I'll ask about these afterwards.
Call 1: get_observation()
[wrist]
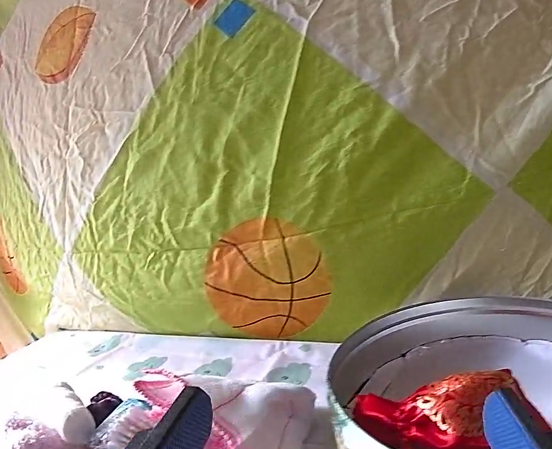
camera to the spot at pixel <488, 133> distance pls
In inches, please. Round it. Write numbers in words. Twelve inches
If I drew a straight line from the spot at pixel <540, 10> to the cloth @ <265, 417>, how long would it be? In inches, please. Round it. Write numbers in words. Eighteen inches
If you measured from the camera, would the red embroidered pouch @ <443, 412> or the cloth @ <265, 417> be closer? The red embroidered pouch
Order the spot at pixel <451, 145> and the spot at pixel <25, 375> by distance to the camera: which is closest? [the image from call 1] The spot at pixel <451, 145>
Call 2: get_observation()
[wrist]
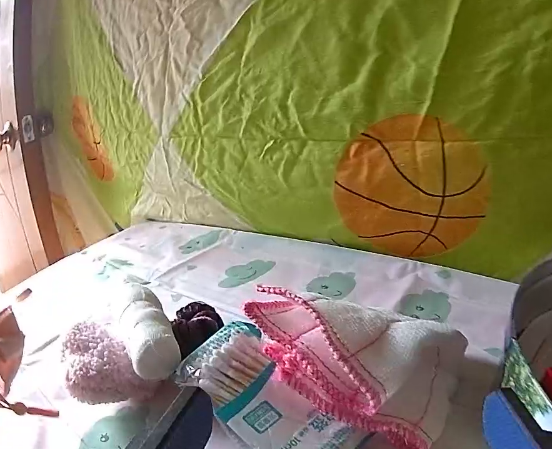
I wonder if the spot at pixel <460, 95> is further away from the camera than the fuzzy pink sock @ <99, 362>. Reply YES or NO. YES
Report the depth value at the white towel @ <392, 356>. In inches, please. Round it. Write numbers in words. Eight inches
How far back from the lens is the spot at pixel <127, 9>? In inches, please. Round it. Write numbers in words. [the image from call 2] Eighteen inches
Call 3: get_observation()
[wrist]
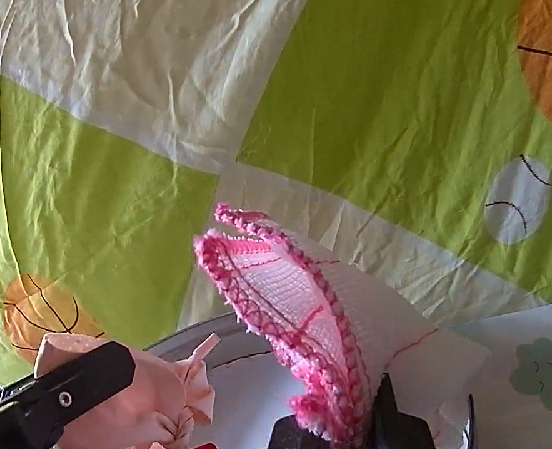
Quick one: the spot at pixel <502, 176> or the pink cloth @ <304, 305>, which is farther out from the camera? The spot at pixel <502, 176>
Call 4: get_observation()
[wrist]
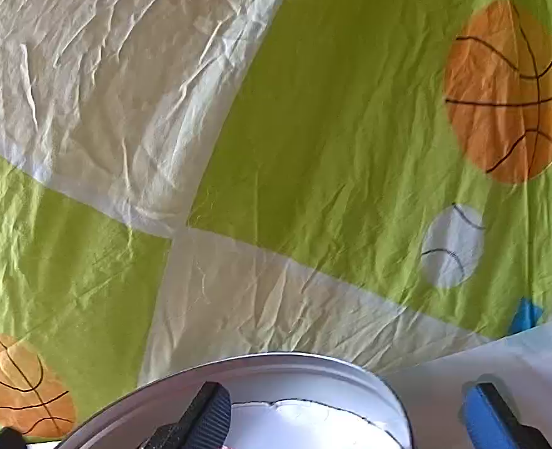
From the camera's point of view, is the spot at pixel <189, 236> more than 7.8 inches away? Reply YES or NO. YES
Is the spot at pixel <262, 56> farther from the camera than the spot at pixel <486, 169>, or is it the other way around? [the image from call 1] The spot at pixel <262, 56>
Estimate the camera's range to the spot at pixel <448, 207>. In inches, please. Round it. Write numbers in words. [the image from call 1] Fourteen inches
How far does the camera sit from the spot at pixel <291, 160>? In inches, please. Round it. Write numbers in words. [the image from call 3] Eleven inches
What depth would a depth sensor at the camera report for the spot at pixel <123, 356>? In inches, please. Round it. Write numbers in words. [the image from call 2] Nine inches
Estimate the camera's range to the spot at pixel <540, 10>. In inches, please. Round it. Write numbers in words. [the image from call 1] Eleven inches
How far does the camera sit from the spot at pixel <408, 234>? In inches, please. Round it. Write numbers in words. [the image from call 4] Twelve inches
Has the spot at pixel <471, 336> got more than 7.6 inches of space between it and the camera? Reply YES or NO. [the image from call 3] YES
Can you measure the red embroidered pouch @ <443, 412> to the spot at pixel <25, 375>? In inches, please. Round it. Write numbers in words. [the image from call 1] Twenty-one inches
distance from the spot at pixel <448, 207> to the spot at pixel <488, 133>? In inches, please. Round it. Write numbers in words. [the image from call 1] Three inches
